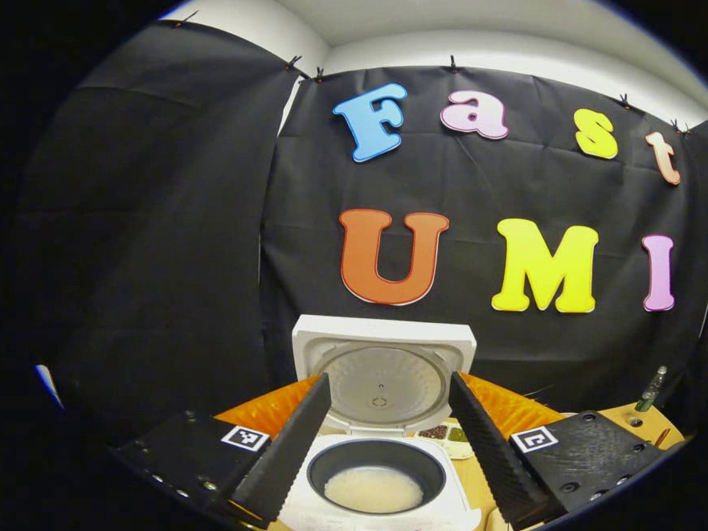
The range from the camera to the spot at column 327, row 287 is 704 millimetres.
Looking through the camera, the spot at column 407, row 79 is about 662 millimetres away.
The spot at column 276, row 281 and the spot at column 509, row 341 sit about 689 millimetres from each other.
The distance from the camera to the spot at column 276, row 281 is 752 millimetres.
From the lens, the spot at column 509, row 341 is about 556 millimetres away.
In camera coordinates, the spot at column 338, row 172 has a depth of 735 millimetres.
